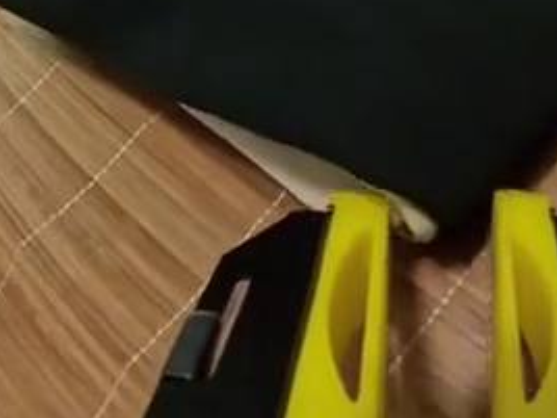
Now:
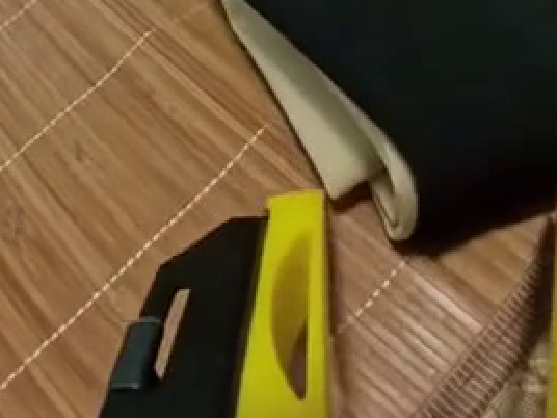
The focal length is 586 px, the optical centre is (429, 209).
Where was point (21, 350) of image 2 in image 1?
out of view
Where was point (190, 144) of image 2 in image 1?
[74, 369]
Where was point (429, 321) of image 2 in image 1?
out of view
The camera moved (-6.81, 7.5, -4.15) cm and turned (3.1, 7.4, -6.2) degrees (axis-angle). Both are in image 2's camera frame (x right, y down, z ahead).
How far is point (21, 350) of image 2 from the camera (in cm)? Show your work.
In image 1: out of view, so can't triangulate
Estimated depth ≈ 16.2 cm
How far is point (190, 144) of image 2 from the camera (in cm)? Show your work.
In image 1: (74, 369)
Lens distortion: too large to triangulate
Estimated depth ≈ 20.3 cm
